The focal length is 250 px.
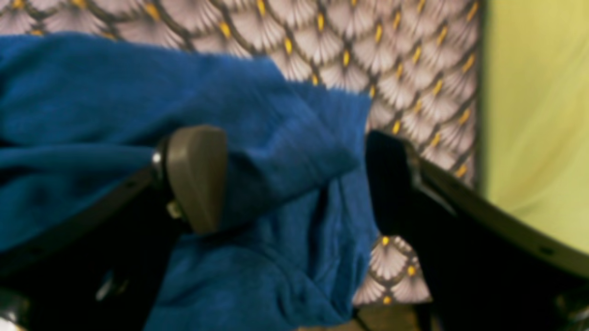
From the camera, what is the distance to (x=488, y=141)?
0.607 ft

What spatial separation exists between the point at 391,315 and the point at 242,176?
0.141 metres

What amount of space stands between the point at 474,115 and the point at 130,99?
225mm

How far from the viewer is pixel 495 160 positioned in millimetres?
185

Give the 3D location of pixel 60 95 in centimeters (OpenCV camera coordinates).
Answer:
(-11.6, -3.5, 12.3)

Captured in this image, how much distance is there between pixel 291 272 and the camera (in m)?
0.146

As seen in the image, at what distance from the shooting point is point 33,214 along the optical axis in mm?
113

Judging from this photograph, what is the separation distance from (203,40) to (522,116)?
0.239 m

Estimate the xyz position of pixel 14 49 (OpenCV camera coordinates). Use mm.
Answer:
(-133, -55, 117)

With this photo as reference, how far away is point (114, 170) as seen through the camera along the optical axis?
4.60 inches

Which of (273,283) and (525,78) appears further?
(525,78)

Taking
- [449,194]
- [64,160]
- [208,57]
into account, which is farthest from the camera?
[208,57]

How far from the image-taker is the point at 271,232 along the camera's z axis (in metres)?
0.149

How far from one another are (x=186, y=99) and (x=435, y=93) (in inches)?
6.48

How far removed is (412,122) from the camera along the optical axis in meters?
0.173

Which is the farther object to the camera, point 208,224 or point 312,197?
point 312,197

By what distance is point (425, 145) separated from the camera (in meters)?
0.176

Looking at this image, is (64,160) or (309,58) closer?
(64,160)

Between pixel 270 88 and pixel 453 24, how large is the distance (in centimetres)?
15.0

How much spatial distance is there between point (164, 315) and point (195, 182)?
101mm

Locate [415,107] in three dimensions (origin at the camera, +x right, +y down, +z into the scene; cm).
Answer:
(8.3, -4.0, 17.4)

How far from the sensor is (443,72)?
7.10 inches

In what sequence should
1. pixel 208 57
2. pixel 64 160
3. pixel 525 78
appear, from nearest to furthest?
pixel 64 160, pixel 208 57, pixel 525 78
